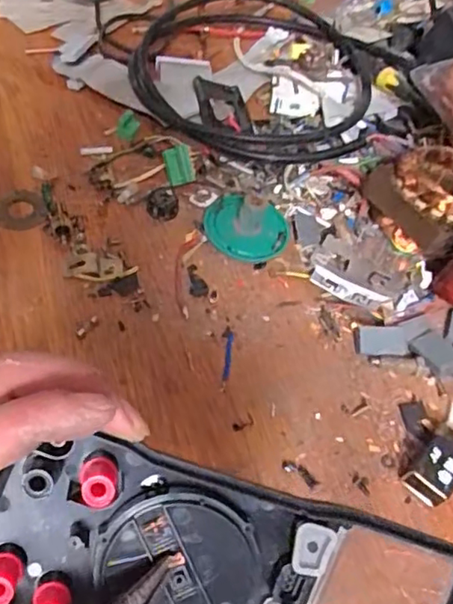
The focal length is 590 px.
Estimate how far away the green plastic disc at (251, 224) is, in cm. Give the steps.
Endpoints: (203, 228), (289, 228)
True span ≈ 6.8 cm
Span in the image = 289 - 203 = 86 px
Depth = focal length · true span / span in the image = 590 · 6.8 / 86 = 46.7 cm
